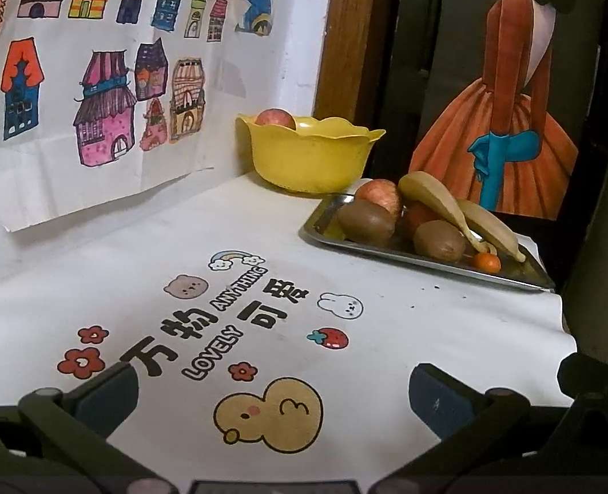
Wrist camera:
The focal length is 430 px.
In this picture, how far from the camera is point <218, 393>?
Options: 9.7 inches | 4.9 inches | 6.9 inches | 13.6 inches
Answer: 9.7 inches
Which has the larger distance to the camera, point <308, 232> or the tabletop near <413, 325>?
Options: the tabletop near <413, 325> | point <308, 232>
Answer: point <308, 232>
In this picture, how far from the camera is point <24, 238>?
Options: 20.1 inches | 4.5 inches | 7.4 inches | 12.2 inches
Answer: 12.2 inches
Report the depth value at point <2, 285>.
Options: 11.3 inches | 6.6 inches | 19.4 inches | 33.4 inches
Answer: 11.3 inches
